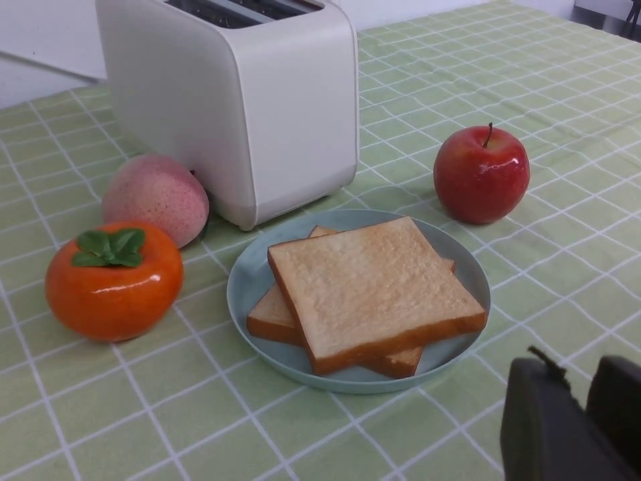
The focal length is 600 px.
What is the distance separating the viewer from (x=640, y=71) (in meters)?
0.85

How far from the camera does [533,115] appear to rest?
719 millimetres

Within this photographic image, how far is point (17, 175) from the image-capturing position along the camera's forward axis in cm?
57.4

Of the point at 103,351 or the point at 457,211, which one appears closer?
the point at 103,351

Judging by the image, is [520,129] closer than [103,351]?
No

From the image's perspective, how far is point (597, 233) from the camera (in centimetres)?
51.9

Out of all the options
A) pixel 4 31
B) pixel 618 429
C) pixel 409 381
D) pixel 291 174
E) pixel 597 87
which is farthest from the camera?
pixel 597 87

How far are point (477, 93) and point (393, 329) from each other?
0.50 metres

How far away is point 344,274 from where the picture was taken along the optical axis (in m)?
0.41

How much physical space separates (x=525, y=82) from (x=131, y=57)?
0.53m

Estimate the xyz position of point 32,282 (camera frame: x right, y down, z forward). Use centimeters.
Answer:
(-21.0, 3.1, 44.8)

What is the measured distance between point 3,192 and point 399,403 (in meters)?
0.40

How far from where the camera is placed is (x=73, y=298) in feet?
1.20

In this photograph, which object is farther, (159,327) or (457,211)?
(457,211)

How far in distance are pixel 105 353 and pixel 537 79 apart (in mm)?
676

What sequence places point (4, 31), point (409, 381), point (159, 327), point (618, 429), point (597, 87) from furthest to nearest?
1. point (597, 87)
2. point (4, 31)
3. point (159, 327)
4. point (409, 381)
5. point (618, 429)

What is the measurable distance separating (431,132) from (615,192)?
0.667 ft

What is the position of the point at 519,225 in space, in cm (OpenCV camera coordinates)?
(17.5, -1.3, 52.6)

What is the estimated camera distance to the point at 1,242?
0.49 meters

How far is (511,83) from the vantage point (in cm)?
80.3

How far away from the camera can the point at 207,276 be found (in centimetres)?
45.8

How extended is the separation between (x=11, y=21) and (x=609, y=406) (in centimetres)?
74.1

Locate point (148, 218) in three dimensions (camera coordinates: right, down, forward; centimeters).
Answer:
(-12.3, -1.6, 43.5)
